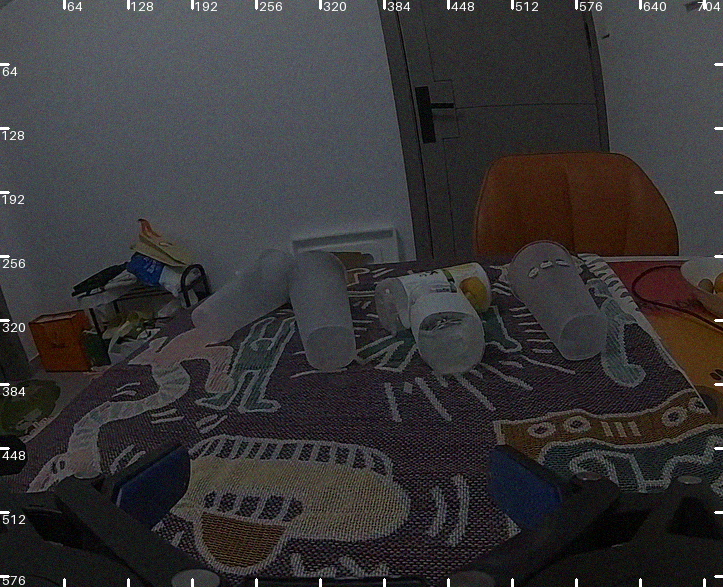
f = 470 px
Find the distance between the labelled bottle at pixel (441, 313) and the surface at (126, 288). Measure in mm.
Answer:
2023 mm
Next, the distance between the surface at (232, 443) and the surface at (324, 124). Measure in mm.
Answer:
1729 mm
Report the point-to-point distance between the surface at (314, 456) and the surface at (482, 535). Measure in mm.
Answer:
151 mm
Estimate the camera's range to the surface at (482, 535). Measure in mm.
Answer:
255 mm
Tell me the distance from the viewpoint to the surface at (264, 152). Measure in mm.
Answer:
1956 mm
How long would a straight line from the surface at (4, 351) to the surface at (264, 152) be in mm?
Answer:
2078 mm
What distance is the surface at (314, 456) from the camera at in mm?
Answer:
353 mm
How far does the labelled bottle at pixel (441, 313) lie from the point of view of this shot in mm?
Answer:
430 mm
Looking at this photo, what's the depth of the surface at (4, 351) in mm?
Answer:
2306 mm
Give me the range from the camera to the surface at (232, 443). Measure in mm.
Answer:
383 mm
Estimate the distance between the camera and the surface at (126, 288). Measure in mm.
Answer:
2057 mm
